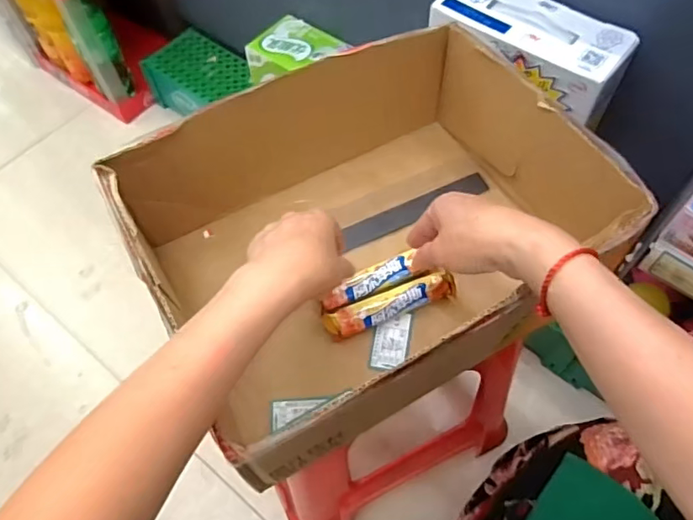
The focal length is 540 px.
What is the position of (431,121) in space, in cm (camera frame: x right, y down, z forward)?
(10.1, -16.5, 64.2)

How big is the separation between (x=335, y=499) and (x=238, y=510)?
255mm

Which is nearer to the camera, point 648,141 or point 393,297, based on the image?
point 393,297

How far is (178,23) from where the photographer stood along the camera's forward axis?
52.54 inches

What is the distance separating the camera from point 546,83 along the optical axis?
629mm

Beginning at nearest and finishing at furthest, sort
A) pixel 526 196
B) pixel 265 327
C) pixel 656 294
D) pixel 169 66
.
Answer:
pixel 265 327 < pixel 526 196 < pixel 656 294 < pixel 169 66

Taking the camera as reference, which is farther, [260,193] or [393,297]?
[260,193]

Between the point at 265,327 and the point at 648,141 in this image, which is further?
the point at 648,141

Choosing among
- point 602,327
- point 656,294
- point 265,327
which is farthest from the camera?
point 656,294

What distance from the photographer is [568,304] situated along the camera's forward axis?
0.31 meters

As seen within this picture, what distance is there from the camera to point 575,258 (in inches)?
12.35

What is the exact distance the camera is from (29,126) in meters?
1.47

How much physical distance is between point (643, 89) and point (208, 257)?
567 mm

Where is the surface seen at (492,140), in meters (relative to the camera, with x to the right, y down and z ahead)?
(0.154, -0.125, 0.568)

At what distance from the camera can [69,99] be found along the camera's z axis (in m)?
1.57

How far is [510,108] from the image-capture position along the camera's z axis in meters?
0.51

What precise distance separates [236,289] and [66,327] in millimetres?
877

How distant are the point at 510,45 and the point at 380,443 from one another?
654 millimetres

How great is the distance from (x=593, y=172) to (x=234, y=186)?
34.9 cm

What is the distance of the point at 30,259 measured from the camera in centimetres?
114.4

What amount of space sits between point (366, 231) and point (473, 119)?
167 mm

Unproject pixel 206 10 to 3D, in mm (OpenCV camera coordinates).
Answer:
(-323, -574, 1244)

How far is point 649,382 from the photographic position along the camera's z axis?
0.901 ft
